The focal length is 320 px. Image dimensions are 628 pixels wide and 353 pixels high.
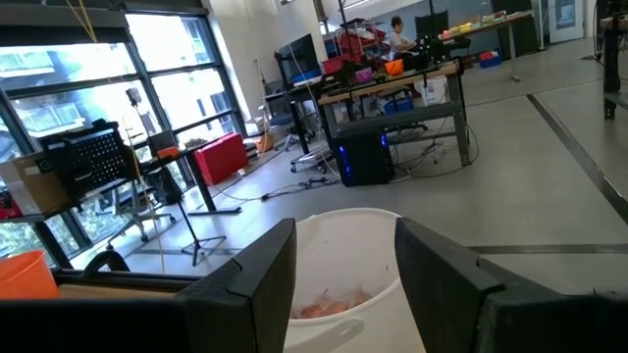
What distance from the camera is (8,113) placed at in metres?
2.98

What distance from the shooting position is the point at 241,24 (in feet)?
16.92

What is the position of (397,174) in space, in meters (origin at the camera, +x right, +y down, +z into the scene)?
(0.754, -0.033, 3.106)

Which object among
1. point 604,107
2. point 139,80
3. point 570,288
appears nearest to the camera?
point 570,288

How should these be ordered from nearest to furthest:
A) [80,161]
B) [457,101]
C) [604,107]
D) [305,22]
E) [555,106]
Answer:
[80,161]
[457,101]
[604,107]
[555,106]
[305,22]

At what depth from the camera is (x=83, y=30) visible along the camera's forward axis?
136.73 inches

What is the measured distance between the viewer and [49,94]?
11.244ft

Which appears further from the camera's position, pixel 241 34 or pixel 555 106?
pixel 241 34

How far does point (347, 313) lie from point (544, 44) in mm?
7366

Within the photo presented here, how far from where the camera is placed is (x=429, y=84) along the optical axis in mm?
3062

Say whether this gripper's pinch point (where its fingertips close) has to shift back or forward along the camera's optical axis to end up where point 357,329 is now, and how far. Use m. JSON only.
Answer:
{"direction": "forward", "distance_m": 0.077}

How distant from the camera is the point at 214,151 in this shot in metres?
4.36

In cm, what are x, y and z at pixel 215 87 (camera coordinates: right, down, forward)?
(-180.8, -154.4, 546.1)

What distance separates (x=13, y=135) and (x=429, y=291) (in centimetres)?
421.0

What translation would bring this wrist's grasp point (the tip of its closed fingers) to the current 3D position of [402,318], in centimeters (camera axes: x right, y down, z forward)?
(4.1, 7.0, 9.0)

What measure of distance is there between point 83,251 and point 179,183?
4.041 ft

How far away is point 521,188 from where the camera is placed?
2217mm

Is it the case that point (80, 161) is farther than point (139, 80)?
No

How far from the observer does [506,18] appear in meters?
5.48

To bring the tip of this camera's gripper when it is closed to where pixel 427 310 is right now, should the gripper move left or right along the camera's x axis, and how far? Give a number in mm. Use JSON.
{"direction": "right", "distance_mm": 17}

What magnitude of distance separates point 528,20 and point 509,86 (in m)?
1.71

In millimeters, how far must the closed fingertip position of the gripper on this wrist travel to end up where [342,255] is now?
213

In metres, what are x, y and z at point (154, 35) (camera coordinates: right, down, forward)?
(-2.395, -2.045, 4.553)

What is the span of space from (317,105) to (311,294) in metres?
3.18

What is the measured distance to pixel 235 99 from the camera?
5680mm

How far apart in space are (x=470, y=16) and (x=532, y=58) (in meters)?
1.50

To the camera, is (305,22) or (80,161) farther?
(305,22)
